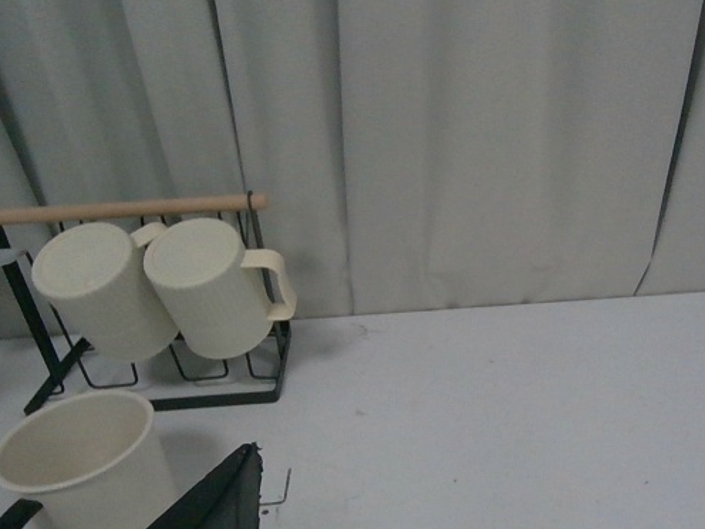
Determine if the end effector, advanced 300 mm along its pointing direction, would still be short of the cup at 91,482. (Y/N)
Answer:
N
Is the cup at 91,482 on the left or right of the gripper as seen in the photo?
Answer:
Left
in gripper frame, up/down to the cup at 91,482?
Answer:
177 mm down
